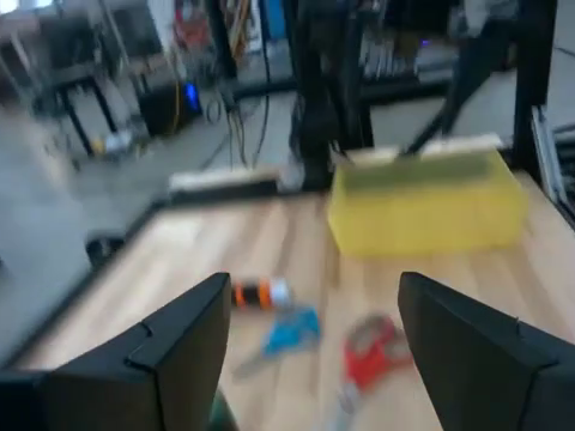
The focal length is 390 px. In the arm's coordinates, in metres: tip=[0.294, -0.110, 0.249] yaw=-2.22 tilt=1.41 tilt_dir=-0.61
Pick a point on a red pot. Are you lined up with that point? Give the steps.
Red pot: pixel (260, 293)
Where the gripper would land if lowered straight down: below the image
Offset right in the image: about -0.090 m
Offset up in the image: about 0.301 m
Image right, in the arm's axes = (cos(yaw), sin(yaw)) = (cos(-2.22), sin(-2.22)) = (-0.605, -0.797)
Image up, in the arm's axes = (-sin(yaw), cos(yaw)) = (0.797, -0.605)
Move = offset right * image right + offset up * image up = -0.090 * (-0.605, -0.797) + 0.301 * (0.797, -0.605) = (0.294, -0.110) m
Target = tip + move = (0.294, -0.110) + (0.294, -0.110) = (0.588, -0.220) m
Distance to move = sqrt(0.294^2 + (-0.110)^2) = 0.314 m
Lined up (within 0.02 m)? 0.314 >= 0.02, so no
